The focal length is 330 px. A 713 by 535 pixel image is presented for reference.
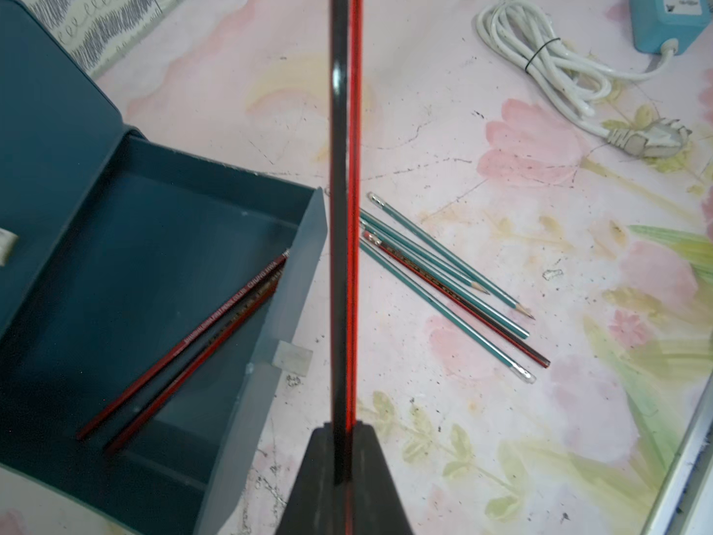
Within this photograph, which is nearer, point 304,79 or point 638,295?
point 638,295

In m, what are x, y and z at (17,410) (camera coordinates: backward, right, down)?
(-0.214, -0.230, 0.091)

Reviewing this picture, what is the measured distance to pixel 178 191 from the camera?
26.0 cm

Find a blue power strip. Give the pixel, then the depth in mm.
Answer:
[666, 10], 354 mm

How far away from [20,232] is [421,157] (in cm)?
32.3

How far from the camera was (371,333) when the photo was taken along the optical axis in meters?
0.30

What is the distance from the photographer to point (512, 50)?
0.38 meters

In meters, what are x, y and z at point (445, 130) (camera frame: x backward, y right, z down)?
(-0.363, 0.096, -0.141)

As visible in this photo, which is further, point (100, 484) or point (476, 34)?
point (476, 34)

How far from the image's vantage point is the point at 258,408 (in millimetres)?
190

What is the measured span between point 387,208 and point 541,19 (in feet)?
0.83

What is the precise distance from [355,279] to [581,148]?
368mm

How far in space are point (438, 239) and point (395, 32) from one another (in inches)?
10.39

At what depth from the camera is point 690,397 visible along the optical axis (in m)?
0.28

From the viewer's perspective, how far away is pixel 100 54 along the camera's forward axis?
43.3 centimetres

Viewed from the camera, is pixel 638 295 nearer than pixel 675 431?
No

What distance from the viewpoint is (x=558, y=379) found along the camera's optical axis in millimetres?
286

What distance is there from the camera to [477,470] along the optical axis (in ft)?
0.88
